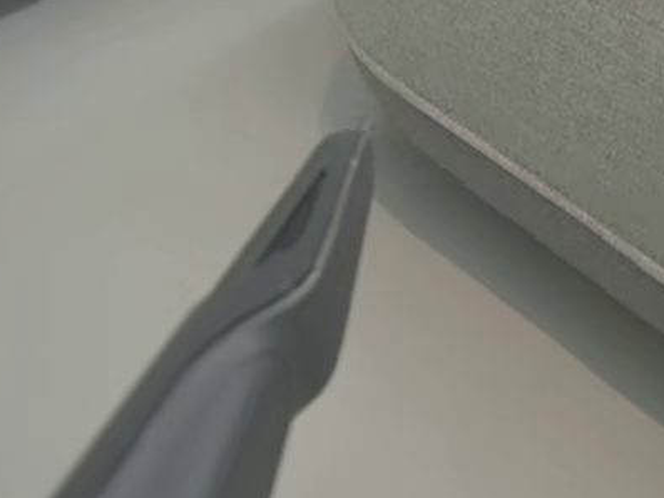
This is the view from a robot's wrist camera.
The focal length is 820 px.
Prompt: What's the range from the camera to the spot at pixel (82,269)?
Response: 493 mm

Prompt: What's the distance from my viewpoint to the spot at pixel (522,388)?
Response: 462 mm

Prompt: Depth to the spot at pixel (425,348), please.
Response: 475 mm

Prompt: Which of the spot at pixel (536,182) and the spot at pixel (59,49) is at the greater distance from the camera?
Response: The spot at pixel (59,49)

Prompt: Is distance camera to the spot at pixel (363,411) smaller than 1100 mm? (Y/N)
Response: Y

